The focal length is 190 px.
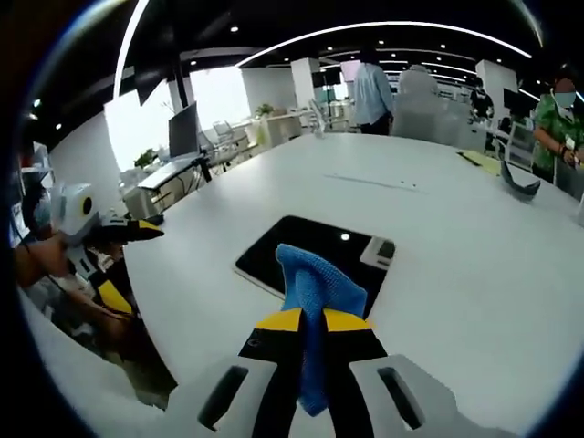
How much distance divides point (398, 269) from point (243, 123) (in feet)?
15.656

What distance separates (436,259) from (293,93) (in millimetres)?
6868

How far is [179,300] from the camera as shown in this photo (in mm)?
260

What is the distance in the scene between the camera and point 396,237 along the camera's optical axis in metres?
0.304

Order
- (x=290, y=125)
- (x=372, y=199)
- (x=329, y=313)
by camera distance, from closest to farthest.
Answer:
(x=329, y=313), (x=372, y=199), (x=290, y=125)

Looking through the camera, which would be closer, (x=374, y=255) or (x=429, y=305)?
(x=429, y=305)

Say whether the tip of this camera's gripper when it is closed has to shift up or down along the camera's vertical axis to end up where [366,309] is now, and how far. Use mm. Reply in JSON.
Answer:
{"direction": "down", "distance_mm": 49}

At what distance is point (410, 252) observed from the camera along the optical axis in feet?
0.891

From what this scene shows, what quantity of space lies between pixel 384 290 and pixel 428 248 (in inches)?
4.56

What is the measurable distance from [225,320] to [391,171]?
55.6cm

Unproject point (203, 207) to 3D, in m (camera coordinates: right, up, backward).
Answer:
(-0.302, 0.049, -0.526)

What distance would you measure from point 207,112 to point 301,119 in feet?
7.998

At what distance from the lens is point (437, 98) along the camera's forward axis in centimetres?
67.5

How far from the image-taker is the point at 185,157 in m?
0.727

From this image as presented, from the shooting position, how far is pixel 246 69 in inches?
161.69

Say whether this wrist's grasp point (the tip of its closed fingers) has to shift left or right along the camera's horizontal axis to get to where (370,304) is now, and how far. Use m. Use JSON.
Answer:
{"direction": "right", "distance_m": 0.071}

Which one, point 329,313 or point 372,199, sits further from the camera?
point 372,199

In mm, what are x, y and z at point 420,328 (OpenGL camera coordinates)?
(140, -125, -174)

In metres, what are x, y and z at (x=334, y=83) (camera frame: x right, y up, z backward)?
(0.600, 2.734, -2.979)

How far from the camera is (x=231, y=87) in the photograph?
157.87 inches

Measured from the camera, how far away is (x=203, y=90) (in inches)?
137.94

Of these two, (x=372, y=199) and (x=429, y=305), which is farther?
(x=372, y=199)

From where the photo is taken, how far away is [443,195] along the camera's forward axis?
0.378 metres

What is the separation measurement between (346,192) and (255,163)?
0.489m

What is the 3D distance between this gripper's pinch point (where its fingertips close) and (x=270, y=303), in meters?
0.141

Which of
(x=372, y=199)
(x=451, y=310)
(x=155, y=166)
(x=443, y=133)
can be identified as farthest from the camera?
(x=155, y=166)

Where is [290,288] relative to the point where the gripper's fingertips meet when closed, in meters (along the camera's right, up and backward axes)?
(-0.020, 0.009, -0.003)
